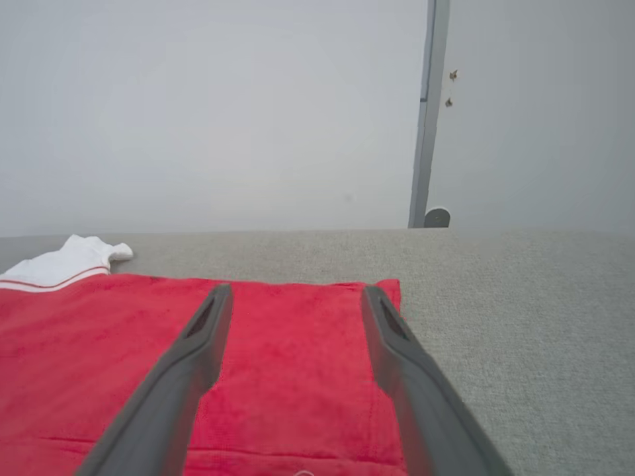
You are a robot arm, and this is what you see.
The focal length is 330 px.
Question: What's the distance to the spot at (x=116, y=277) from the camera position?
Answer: The spot at (x=116, y=277) sits about 11.9in away.

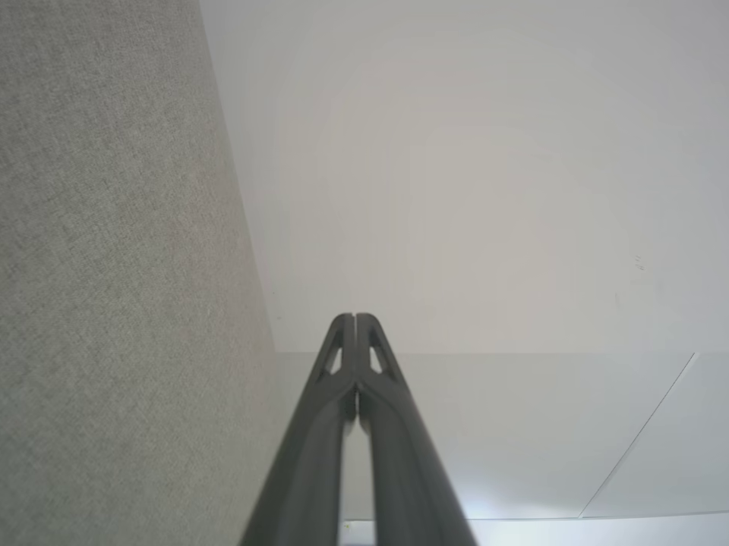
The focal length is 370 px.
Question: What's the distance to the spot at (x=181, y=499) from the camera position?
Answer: The spot at (x=181, y=499) sits about 9.9in away.

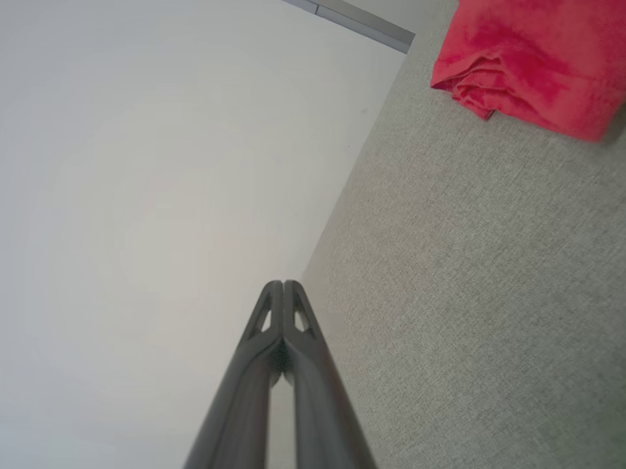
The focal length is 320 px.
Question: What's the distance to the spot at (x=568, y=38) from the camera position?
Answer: The spot at (x=568, y=38) sits about 5.1in away.

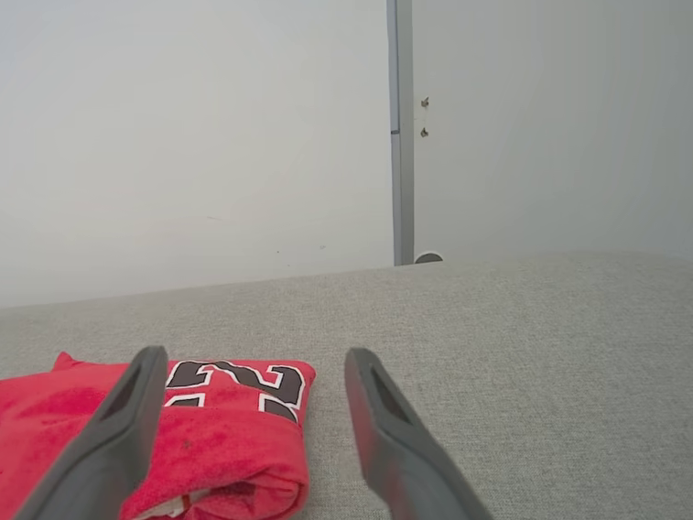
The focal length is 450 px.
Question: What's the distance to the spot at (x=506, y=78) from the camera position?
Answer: The spot at (x=506, y=78) sits about 25.5in away.

